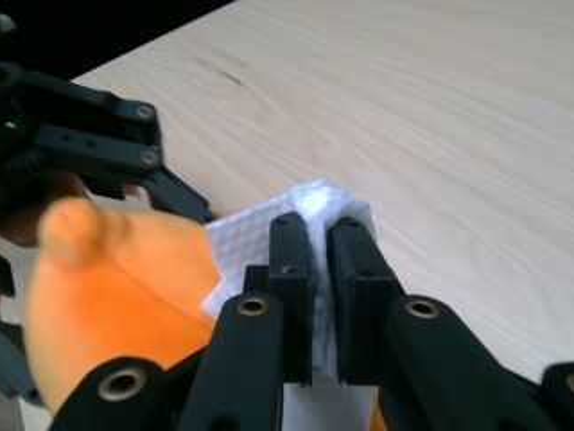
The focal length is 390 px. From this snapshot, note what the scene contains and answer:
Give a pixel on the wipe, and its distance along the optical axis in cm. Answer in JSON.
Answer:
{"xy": [246, 243], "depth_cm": 10.4}

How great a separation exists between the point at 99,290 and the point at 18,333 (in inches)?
2.22

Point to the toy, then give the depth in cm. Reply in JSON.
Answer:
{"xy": [119, 297], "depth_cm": 10.0}

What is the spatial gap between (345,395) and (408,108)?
0.280 metres

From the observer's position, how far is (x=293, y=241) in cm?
8.4

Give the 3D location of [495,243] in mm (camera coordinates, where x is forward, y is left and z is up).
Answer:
(225, -119, -16)

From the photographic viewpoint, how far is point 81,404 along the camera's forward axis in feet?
0.163

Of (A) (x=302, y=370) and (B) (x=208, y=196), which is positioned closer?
(A) (x=302, y=370)

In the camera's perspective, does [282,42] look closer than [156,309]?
No

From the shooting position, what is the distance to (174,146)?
34.2 cm

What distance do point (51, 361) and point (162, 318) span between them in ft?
0.106

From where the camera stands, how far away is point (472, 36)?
14.76 inches

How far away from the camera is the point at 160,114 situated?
15.11 inches

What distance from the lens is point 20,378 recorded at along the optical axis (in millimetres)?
119

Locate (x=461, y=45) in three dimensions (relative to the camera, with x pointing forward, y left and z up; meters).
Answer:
(0.367, -0.163, 0.159)

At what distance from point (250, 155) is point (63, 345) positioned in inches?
9.21

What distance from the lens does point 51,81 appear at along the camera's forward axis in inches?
6.12

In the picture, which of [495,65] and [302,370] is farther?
[495,65]

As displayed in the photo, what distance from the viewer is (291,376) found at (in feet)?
0.251
